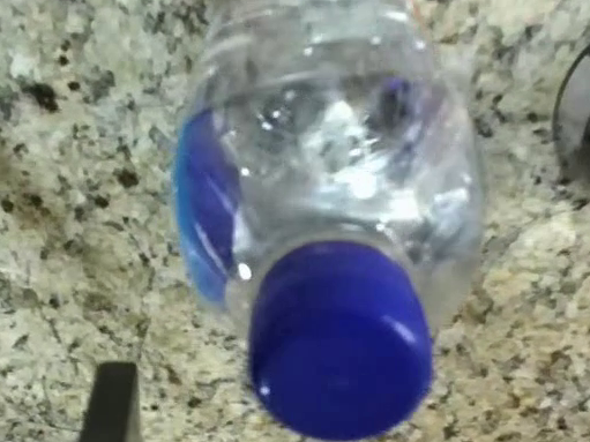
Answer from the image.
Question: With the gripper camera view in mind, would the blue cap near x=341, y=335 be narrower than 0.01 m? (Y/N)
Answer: N

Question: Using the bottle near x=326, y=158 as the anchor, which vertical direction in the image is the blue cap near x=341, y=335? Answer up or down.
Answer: down

